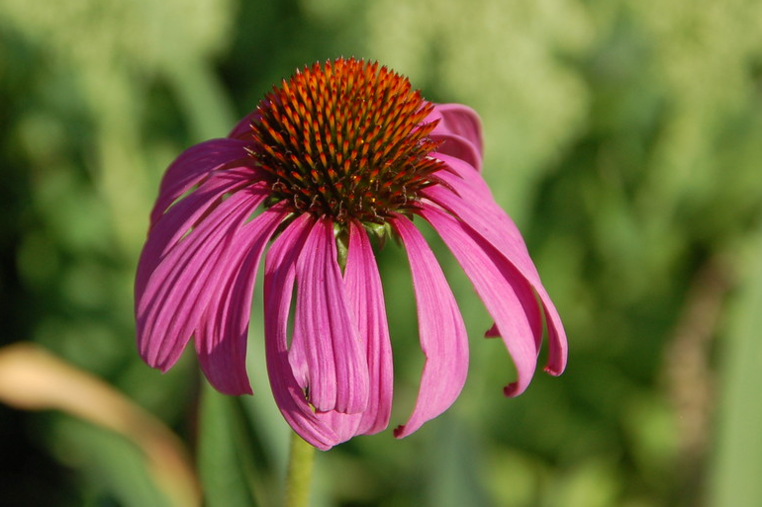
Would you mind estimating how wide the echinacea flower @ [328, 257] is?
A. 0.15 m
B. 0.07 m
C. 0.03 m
B
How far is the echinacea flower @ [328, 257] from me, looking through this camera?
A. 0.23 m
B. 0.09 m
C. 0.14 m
A
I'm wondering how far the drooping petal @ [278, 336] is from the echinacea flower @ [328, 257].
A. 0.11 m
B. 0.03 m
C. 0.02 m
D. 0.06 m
C
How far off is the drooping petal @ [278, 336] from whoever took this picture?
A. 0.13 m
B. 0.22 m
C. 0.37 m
B
